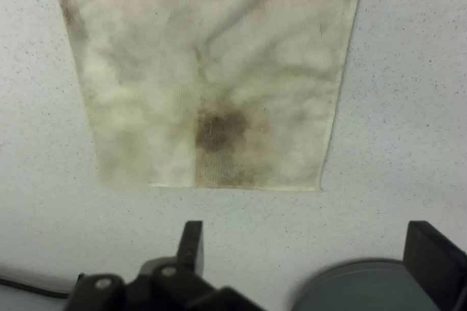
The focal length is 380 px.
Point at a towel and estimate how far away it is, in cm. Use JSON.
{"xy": [218, 87], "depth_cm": 42.1}
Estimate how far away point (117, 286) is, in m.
0.108
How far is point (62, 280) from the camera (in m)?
0.660
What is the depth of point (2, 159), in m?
0.507
